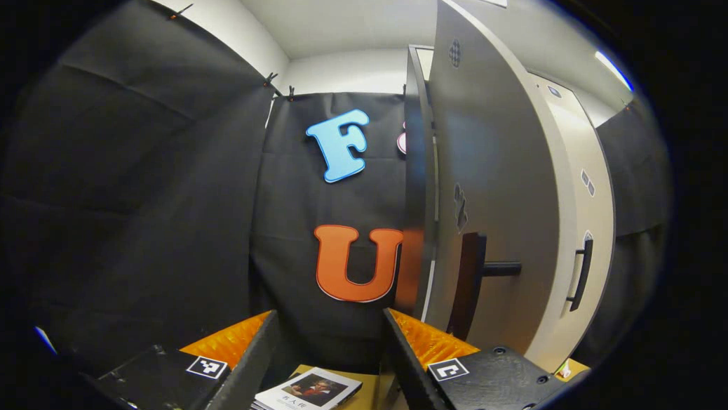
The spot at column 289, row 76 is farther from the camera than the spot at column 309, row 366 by 942 millimetres.
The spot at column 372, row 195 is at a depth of 798 millimetres.
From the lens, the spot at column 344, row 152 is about 851 millimetres away.
